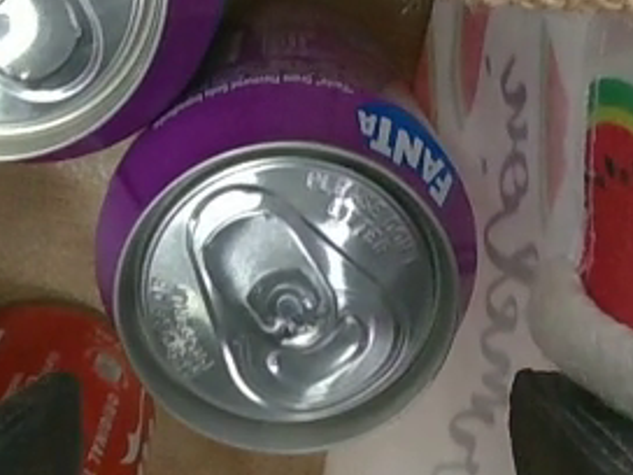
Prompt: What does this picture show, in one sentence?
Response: A close-up from above of drink cans and a few colorful items, with dark gripper tips at the bottom corners.

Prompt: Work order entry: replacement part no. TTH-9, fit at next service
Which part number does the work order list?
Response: The work order lists part number TTH-9.

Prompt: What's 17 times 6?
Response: 17 times 6 is 102.

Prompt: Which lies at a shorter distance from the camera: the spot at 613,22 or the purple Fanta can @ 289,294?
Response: spot at 613,22

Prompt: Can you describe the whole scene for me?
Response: A purple Fanta can seen from above fills the middle, with part of another purple can at the upper left and something round and red at the lower left. On the right there's a pale surface with grey handwriting and a red item with green and yellow bands and a fluffy white edge. Dark gripper tips show at both bottom corners.

